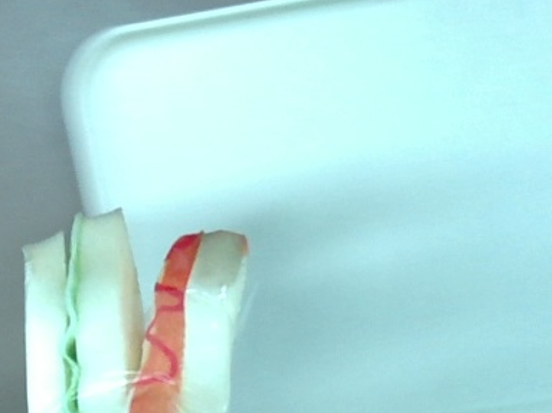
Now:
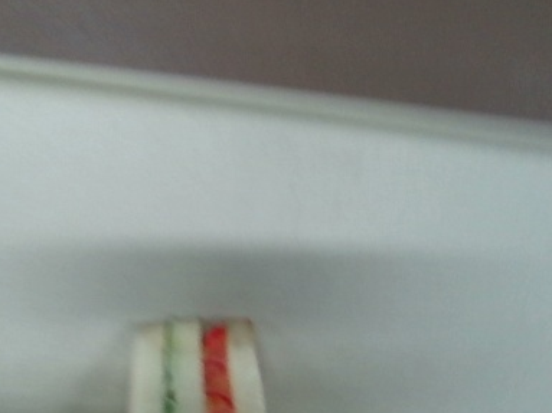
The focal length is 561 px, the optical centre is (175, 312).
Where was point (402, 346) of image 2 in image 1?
out of view
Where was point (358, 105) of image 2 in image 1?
out of view
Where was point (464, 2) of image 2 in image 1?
out of view
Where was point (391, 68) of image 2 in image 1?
out of view
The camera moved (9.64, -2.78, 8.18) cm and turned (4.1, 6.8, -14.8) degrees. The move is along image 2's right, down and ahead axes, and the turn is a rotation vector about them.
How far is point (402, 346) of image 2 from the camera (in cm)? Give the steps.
In image 1: out of view, so can't triangulate
Depth by eye ≈ 24.4 cm
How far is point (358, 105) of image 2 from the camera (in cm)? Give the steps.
In image 1: out of view, so can't triangulate
Depth by eye ≈ 21.7 cm
